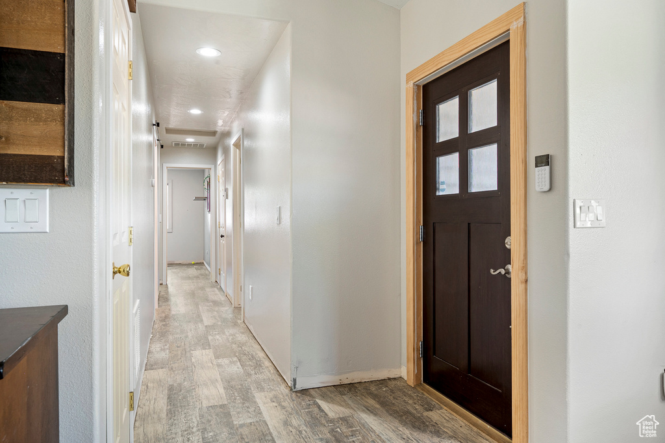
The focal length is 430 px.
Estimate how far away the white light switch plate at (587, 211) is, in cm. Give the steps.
Edge pixels: (574, 213), (604, 213)
True size ≈ 11.9 cm
Size in the image = 604 - 574 = 30 px
Distance from the camera = focal length · true size / size in the image = 430 · 11.9 / 30 = 170.6 cm
